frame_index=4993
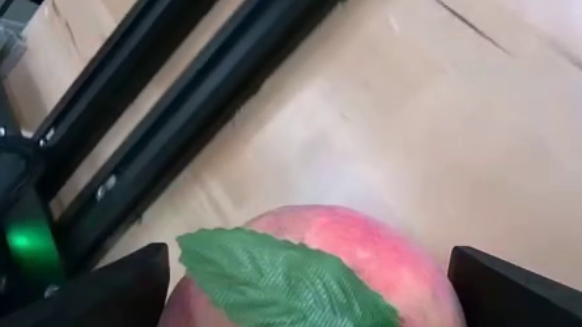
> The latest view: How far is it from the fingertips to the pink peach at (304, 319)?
3.7 cm
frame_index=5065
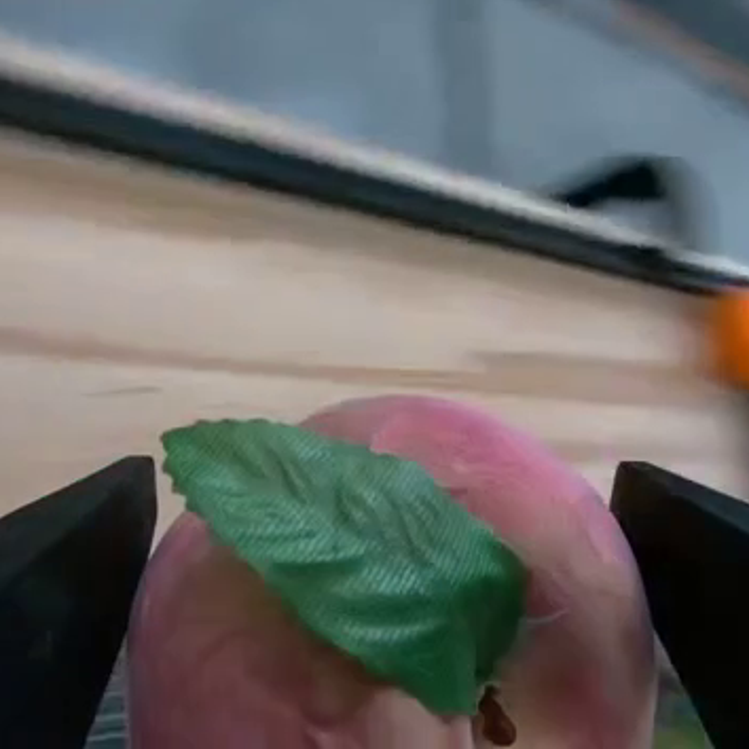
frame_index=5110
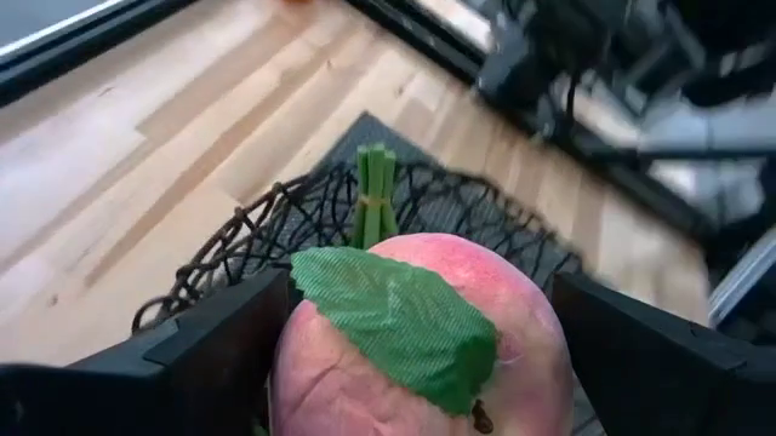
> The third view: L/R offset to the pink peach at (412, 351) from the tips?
0.6 cm left
